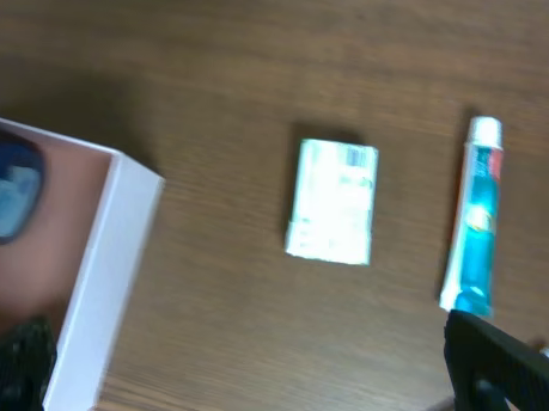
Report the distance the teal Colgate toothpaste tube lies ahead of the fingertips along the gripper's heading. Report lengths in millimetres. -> About 157 mm
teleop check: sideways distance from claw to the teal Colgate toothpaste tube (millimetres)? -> Right by 166 mm
